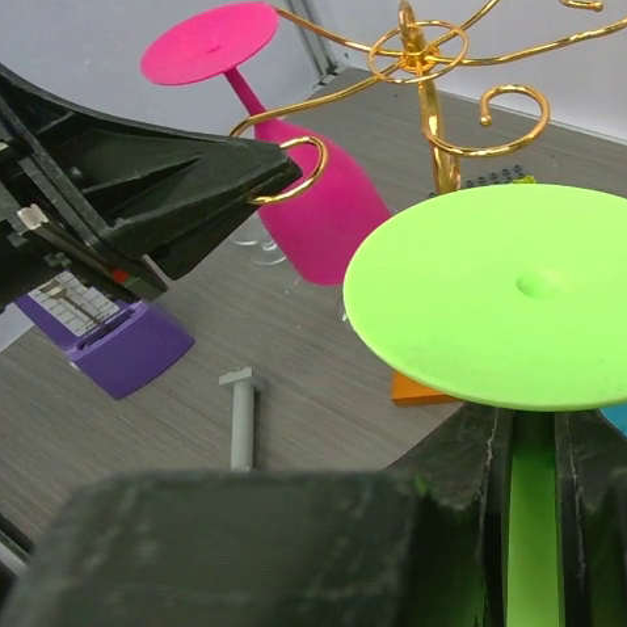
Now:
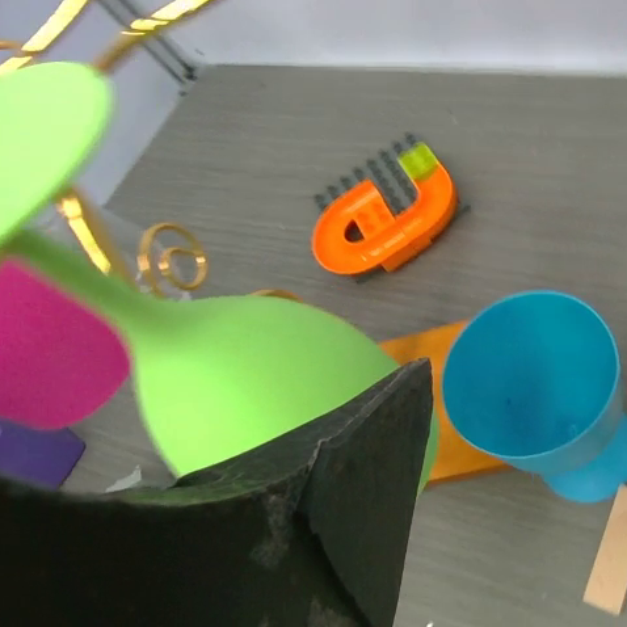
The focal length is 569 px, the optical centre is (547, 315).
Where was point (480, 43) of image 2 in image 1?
[588, 111]
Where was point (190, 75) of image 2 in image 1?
[331, 71]
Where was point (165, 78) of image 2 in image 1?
[310, 67]
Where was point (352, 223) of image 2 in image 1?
hidden
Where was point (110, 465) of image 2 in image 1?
[214, 362]
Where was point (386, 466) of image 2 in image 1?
on the gripper
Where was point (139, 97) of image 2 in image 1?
[285, 77]
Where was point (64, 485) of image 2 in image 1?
[171, 370]
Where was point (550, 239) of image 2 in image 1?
hidden
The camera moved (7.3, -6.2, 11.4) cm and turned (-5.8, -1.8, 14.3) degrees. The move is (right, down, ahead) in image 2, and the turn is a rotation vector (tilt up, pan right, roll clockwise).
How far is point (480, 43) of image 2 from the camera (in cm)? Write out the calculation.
Same point in image 1: (588, 111)
Lens distortion: small
With the camera's turn undone = (588, 111) rotated by (5.8, 1.8, -14.3) degrees = (547, 37)
Parallax in x = 547 − 480 = 67 px
Pixels from centre = 547 − 547 = 0 px
Depth = (focal length × move right − pixels from centre × move ahead) / parallax = (569 × 7.3 − 0 × 11.4) / 67 = (4153.7 − 0) / 67 = 4153.7 / 67 = 62.0 cm
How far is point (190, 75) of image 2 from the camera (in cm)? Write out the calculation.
Same point in image 1: (331, 71)
Lens distortion: small
With the camera's turn undone = (331, 71) rotated by (5.8, 1.8, -14.3) degrees = (280, 66)
Parallax in x = 280 − 190 = 90 px
Pixels from centre = 280 − 547 = -267 px
Depth = (focal length × move right − pixels from centre × move ahead) / parallax = (569 × 7.3 − (-267) × 11.4) / 90 = (4153.7 − (-3043.8)) / 90 = 7197.5 / 90 = 80.0 cm
